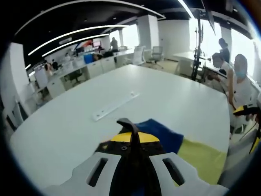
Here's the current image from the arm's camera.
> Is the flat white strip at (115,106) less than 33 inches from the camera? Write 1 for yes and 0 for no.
1
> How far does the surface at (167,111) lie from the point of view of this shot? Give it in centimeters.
about 37.3 centimeters
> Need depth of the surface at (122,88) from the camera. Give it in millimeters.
about 594 millimeters
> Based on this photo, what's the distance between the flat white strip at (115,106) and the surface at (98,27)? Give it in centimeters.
about 567.4 centimeters
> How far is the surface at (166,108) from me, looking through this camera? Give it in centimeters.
about 39.8 centimeters
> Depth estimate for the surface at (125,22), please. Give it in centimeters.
about 410.9 centimeters
